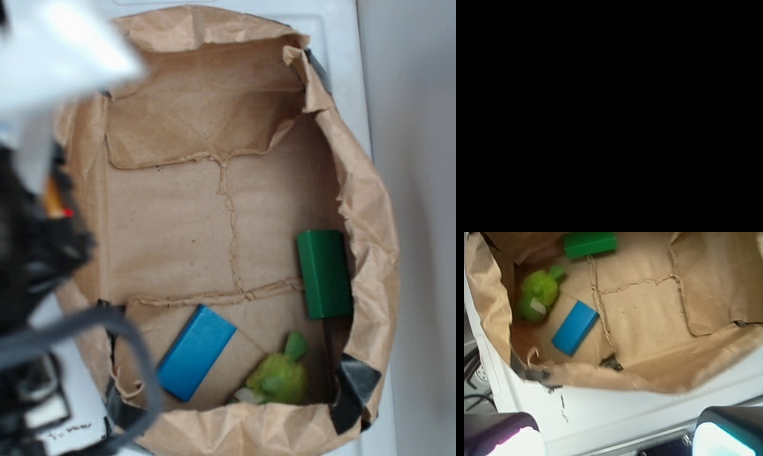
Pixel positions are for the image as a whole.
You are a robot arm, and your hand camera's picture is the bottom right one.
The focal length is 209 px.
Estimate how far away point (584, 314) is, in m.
0.258
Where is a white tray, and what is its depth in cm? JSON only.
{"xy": [673, 407], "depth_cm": 27.2}
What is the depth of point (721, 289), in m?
0.266
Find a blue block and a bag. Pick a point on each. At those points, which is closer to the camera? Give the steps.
Blue block: at (574, 327), depth: about 25.8 cm
Bag: at (491, 307), depth: about 15.3 cm
Compare the depths: 15.3 < 25.8
Closer to the camera: bag
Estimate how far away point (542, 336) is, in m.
0.271
